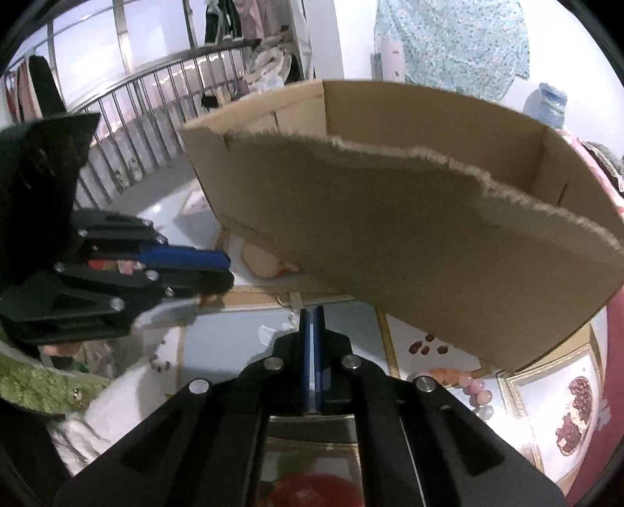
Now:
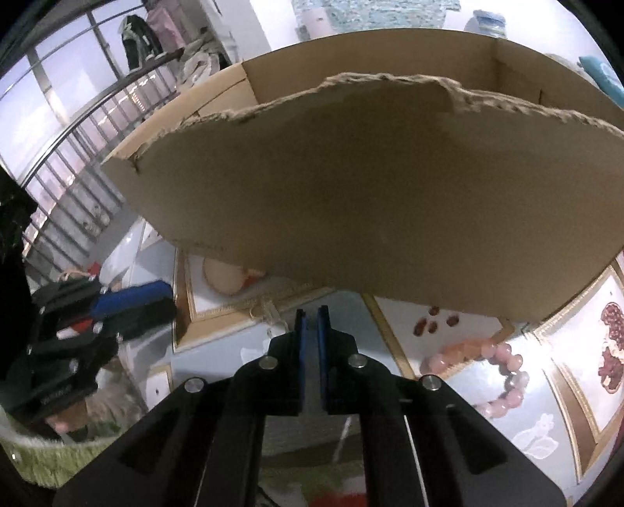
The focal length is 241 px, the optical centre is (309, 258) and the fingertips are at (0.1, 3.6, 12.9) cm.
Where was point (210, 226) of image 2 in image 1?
[260, 217]
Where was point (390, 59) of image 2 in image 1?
[450, 119]
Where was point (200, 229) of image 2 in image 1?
[251, 216]
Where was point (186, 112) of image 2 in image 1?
[264, 110]
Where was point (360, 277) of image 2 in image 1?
[378, 295]
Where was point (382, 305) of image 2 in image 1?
[390, 321]
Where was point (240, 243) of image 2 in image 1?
[284, 239]
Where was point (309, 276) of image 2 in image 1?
[336, 283]
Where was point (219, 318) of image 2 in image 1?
[248, 294]
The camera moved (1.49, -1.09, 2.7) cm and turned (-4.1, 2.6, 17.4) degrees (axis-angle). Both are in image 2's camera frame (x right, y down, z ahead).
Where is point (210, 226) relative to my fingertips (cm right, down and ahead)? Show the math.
Match in image 1: (260, 217)
Lens distortion: too large to triangulate
Depth ≈ 12.6 cm
Right of the camera ≈ -5.6 cm
Down from the camera ≈ -1.8 cm
Offset = (right, down, depth) - fingertips = (-5.6, -1.8, 12.6) - (0.1, 3.6, 12.9) = (-5.7, -5.4, -0.3) cm
Is that point where the fingertips would close? no
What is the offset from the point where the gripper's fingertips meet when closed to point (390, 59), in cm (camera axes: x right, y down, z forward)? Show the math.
Match in image 1: (450, 119)
Lens distortion: too large to triangulate
Depth ≈ 16.7 cm
Right of the camera ≈ 8.0 cm
Down from the camera ≈ -19.7 cm
Offset = (right, down, depth) - fingertips = (8.0, -19.7, 16.7) - (0.1, 3.6, 12.9) = (7.9, -23.3, 3.8) cm
Is that point where the fingertips would close? no
